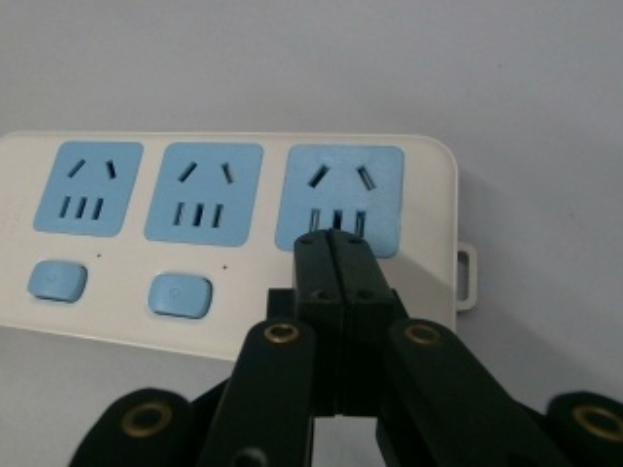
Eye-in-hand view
**Could you check which is nearer to the camera, the spot at x=6, y=181 or the spot at x=234, y=316?**
The spot at x=234, y=316

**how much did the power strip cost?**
can't tell from the photo

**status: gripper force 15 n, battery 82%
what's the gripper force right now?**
15 n

**depth from camera for the power strip at x=193, y=238
A rough figure will do.**
Approximately 12 cm

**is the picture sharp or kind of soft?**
it's a little soft and grainy, but the main things are still easy to make out.

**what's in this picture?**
a black gripper is over a white power strip with light blue sockets and buttons, on a plain pale grey surface.

**How far away does the spot at x=164, y=290 sit from the point where this was shot? A rough figure will do.**
Approximately 12 cm

